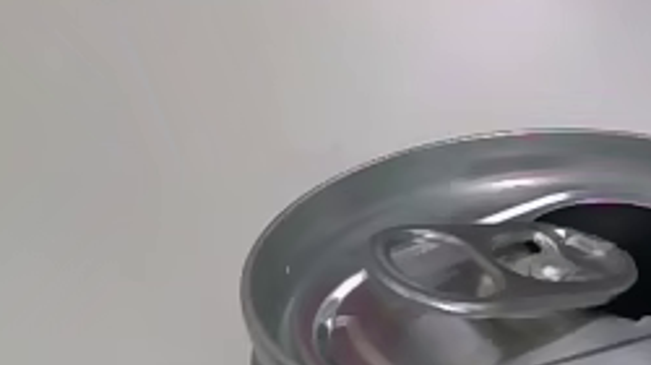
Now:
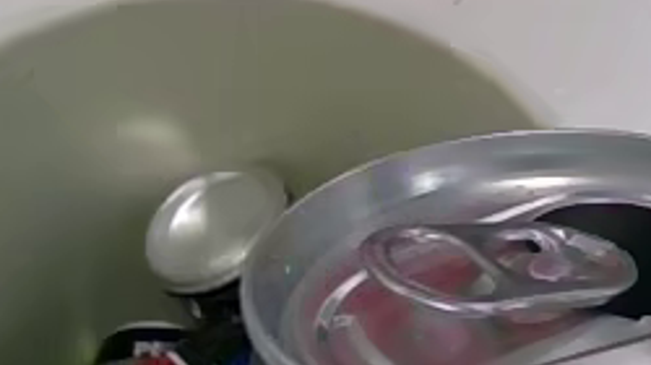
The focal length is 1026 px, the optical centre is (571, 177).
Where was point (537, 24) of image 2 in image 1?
out of view
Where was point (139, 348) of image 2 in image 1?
out of view
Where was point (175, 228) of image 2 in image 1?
out of view
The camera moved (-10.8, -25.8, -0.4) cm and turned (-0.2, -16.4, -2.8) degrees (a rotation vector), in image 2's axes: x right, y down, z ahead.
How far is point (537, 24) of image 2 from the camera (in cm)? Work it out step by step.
Match in image 1: out of view, so can't triangulate
Estimated depth ≈ 62.5 cm
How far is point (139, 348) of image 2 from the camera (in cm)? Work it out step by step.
Match in image 1: out of view, so can't triangulate
Estimated depth ≈ 35.6 cm
